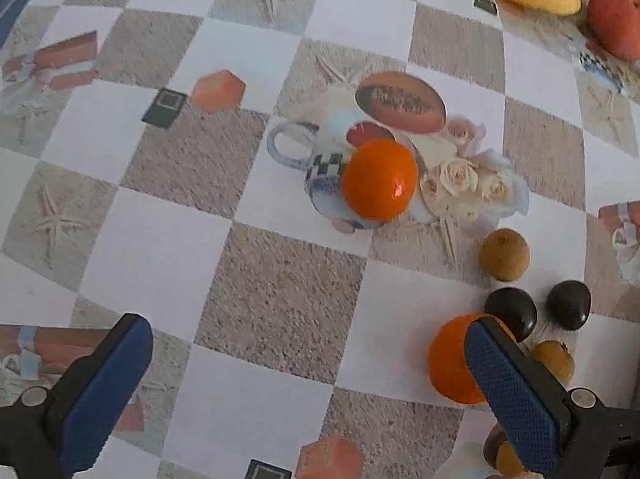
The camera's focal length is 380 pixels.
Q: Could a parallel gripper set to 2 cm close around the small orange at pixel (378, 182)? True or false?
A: False.
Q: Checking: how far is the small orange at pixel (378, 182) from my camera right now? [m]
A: About 0.16 m.
